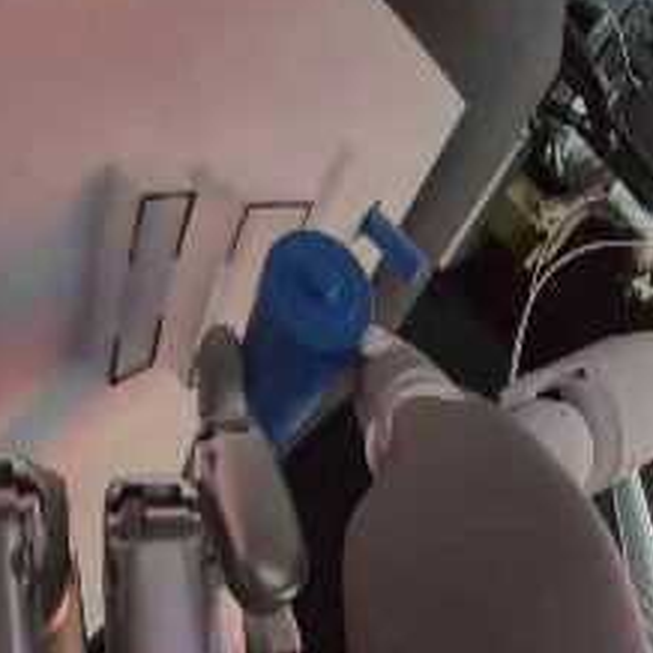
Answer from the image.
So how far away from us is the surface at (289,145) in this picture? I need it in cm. Around 15.2 centimeters.
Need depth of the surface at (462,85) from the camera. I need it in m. Around 0.269 meters.
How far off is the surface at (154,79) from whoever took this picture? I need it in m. Around 0.091 meters.
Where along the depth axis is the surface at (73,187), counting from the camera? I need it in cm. Around 8.7 centimeters.
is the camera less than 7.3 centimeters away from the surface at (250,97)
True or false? False.
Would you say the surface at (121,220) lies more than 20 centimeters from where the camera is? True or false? False.
